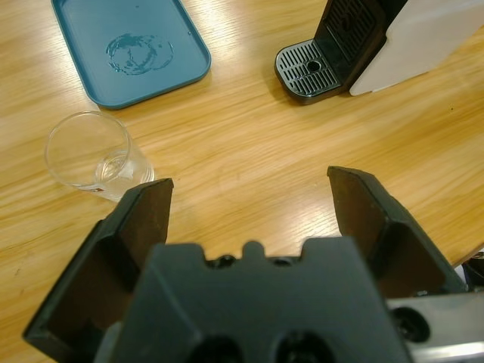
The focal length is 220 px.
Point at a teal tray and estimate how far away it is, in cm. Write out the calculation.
Location: (129, 53)
Opposite edges: (73, 59), (189, 18)
Span in the image = √((189 - 73)² + (59 - 18)²) = 123 px
Physical span ≈ 17.1 cm
Depth = focal length × physical span / span in the image = 220 × 17.1 / 123 = 30.6 cm
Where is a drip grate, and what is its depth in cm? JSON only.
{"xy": [310, 68], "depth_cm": 31.1}
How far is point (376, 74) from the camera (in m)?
0.30
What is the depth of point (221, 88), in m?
0.32
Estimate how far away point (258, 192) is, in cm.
29.0
